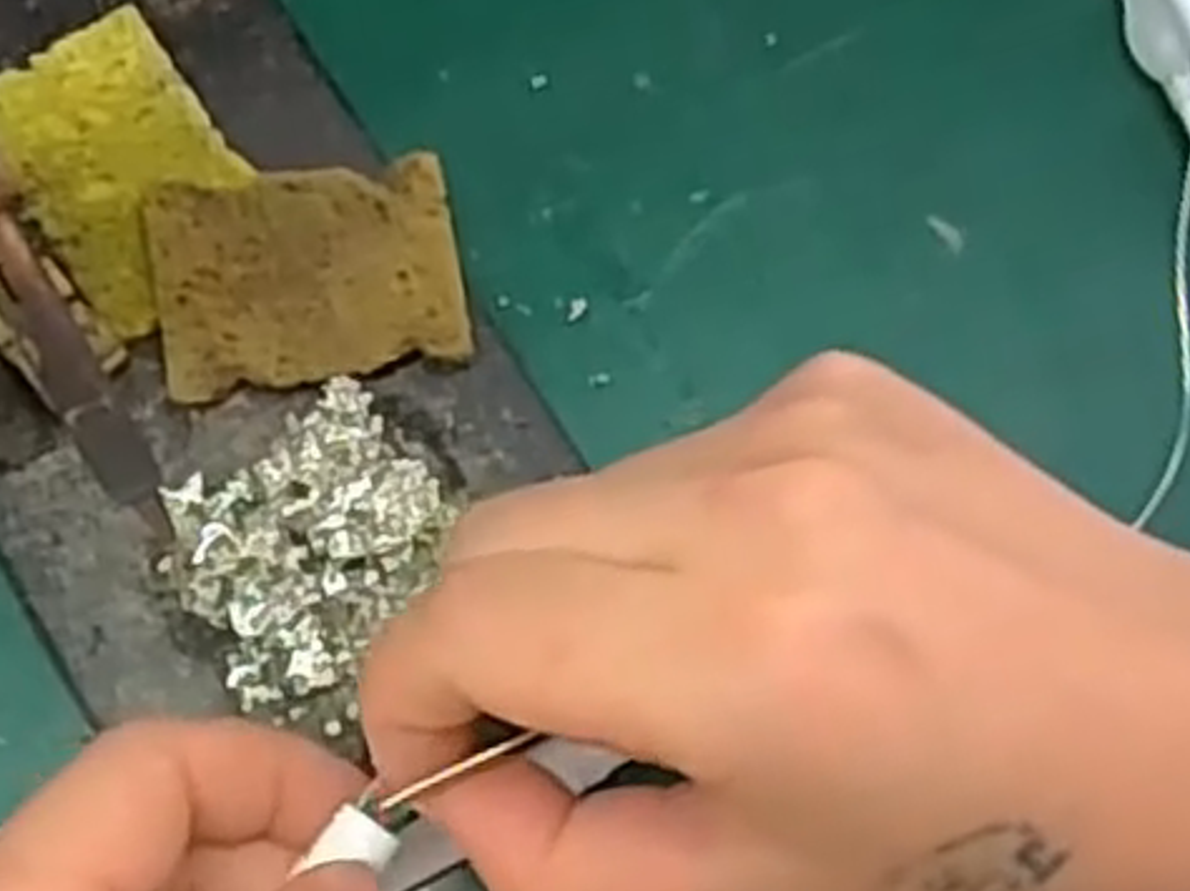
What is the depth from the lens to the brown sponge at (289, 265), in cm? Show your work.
Opposite edges: (155, 303), (459, 254)
Physical size across the view ~ 5.7 cm
Apparent size = sqrt((459 - 155)**2 + (303 - 254)**2) = 308 px
Focal length ~ 1630 px
Distance = focal length * physical size / apparent size = 1630 * 5.7 / 308 = 30.2 cm
